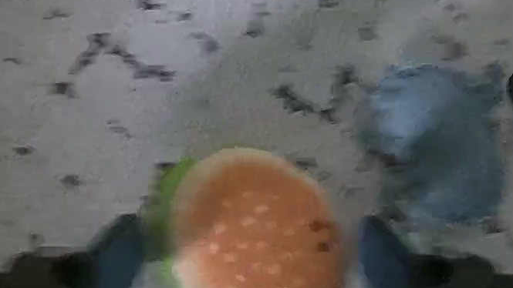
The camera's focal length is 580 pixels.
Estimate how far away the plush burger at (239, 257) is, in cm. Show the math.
Real span: about 4.2 cm
Edge pixels: (172, 276), (341, 231)
Span in pixels = sqrt((341 - 172)^2 + (276 - 231)^2) = 175 px
Depth = focal length * real span / span in pixels = 580 * 4.2 / 175 = 13.9 cm
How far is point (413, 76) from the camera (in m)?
0.197
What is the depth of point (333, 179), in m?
0.189
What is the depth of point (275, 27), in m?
0.205
